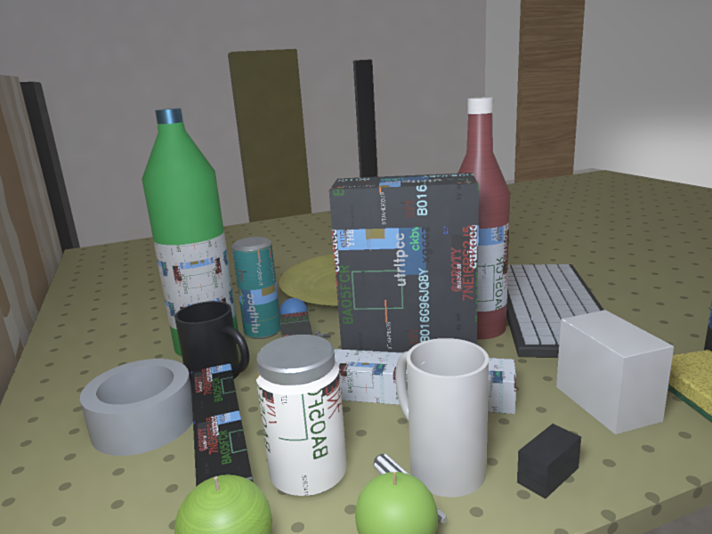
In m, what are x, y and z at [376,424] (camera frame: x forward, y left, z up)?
(0.560, -0.021, -0.160)

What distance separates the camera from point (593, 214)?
4.133 feet

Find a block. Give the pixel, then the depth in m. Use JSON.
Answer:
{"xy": [548, 460], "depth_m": 0.444}

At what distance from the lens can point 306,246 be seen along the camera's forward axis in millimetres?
1160

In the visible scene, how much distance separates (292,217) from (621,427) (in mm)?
1023

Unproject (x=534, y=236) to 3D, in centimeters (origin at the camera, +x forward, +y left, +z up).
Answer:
(113.2, -36.8, 6.3)

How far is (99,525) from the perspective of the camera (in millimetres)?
452

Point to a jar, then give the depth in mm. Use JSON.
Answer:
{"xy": [302, 414], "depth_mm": 436}

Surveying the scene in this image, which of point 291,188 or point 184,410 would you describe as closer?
point 184,410

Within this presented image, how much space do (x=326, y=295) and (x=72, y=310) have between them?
41.9cm

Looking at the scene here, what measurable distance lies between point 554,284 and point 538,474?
441 mm

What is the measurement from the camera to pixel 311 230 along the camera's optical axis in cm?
127.8

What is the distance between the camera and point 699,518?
148.7 cm

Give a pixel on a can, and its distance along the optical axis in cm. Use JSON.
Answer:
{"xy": [256, 287], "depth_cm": 73.0}

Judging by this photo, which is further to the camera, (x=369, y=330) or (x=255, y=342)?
(x=255, y=342)

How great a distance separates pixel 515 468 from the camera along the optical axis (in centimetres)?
48.6

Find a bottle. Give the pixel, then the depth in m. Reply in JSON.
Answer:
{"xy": [185, 221], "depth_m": 0.658}

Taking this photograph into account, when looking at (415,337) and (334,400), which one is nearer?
(334,400)

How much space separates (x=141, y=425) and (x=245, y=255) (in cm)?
25.8

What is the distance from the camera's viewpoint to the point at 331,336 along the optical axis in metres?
0.753

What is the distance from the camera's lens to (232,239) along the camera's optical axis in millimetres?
1247
